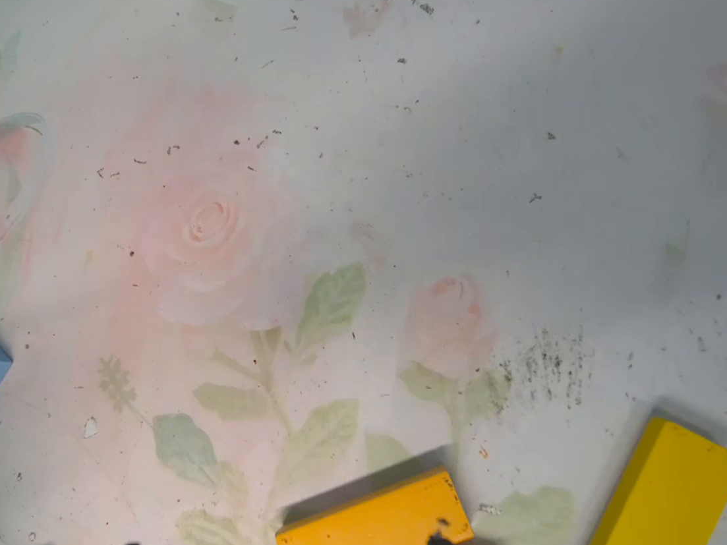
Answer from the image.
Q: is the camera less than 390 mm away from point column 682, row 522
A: Yep.
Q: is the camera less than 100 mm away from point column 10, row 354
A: Nope.
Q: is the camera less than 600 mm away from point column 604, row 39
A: Yep.
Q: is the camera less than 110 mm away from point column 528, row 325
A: Nope.
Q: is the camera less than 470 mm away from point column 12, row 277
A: Yep.
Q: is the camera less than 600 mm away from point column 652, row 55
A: Yep.
